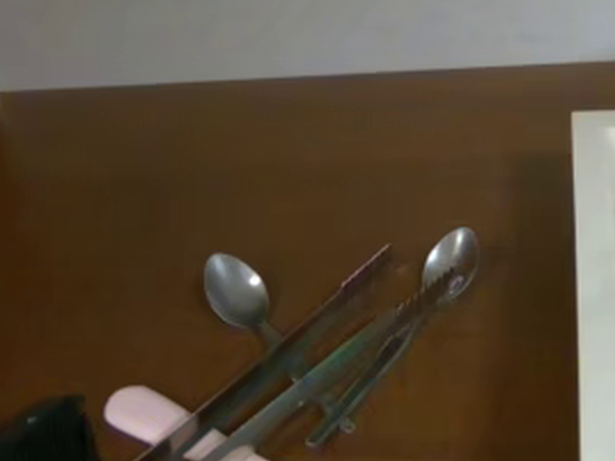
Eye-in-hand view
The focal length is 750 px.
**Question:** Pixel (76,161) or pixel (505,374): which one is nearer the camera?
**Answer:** Pixel (505,374)

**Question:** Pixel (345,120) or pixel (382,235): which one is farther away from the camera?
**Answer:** Pixel (345,120)

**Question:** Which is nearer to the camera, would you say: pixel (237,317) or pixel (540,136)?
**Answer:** Pixel (237,317)

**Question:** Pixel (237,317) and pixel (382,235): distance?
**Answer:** About 9.6 centimetres

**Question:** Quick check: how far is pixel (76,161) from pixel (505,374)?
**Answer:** About 39.1 centimetres

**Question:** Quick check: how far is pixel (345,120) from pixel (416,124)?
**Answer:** About 5.9 centimetres

